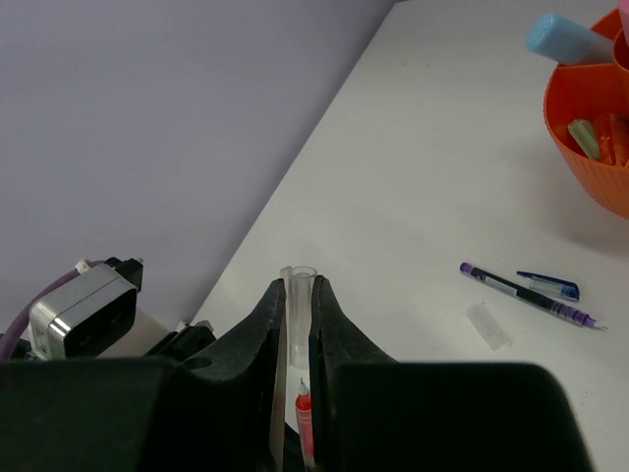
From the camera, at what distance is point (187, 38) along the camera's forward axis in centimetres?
56.8

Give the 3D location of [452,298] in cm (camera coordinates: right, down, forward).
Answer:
(12.6, 5.5, 35.7)

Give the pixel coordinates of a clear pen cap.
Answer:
[300,305]

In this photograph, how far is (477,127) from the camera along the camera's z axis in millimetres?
429

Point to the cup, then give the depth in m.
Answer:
(590, 138), 0.275 m

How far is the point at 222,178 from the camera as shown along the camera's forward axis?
66.5cm

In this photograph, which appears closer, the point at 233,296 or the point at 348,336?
the point at 348,336

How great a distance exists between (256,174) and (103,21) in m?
0.308

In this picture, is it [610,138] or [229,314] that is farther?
[229,314]

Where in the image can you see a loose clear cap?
[488, 325]

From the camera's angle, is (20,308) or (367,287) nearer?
(367,287)

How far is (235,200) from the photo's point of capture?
0.690 m

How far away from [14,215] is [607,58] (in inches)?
27.02

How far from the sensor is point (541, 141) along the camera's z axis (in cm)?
36.6

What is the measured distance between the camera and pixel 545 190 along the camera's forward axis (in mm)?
341

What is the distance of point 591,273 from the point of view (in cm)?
28.7

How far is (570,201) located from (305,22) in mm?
516

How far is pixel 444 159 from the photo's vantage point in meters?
0.441

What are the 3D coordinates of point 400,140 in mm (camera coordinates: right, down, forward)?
(111, -130, 511)

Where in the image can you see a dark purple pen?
[531,293]

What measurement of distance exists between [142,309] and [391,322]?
18.60 inches

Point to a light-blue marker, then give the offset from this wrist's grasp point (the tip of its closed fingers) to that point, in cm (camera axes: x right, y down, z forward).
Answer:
[570,41], offset (17.5, -15.1, 10.7)
